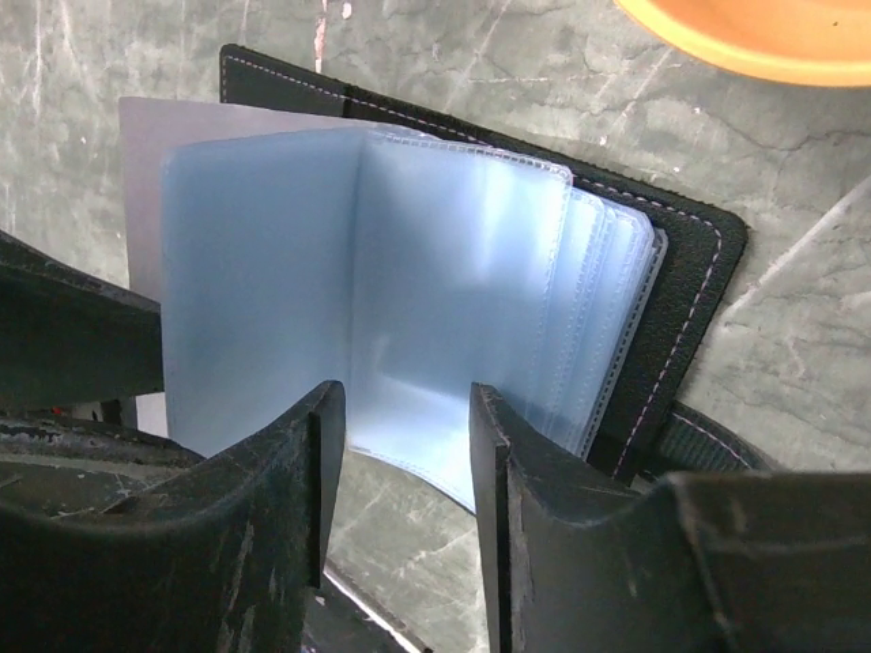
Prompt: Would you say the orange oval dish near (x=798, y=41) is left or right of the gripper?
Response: right

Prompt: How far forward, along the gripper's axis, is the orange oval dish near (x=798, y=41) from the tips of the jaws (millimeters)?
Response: ~14 mm

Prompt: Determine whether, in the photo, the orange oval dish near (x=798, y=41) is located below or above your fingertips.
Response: above

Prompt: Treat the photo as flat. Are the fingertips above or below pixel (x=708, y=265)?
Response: below

